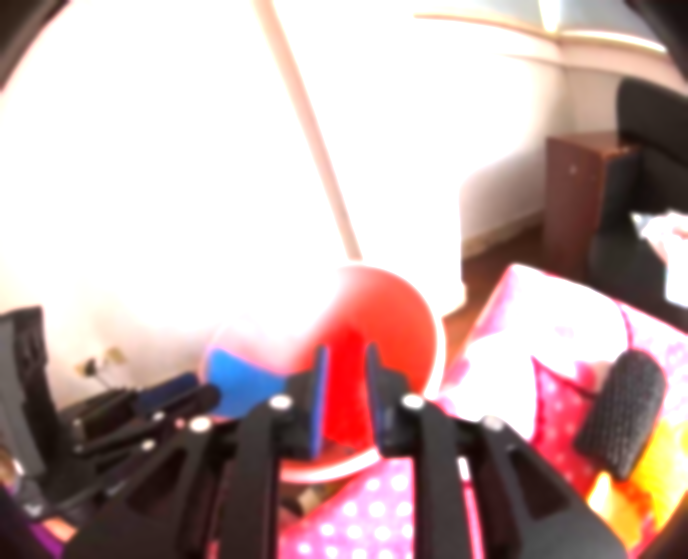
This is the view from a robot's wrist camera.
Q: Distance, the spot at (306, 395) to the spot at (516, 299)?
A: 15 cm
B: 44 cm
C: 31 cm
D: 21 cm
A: D
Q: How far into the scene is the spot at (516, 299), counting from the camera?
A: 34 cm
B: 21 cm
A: B
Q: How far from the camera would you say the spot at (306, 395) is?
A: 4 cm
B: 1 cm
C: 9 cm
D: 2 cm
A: C
